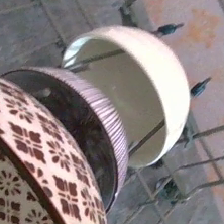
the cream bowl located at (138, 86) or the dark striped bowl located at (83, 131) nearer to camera The dark striped bowl
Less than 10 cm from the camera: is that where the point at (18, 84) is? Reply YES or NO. NO
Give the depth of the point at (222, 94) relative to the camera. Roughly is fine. 55 cm
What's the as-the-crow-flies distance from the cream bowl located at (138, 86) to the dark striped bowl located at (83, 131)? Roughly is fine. 9 cm
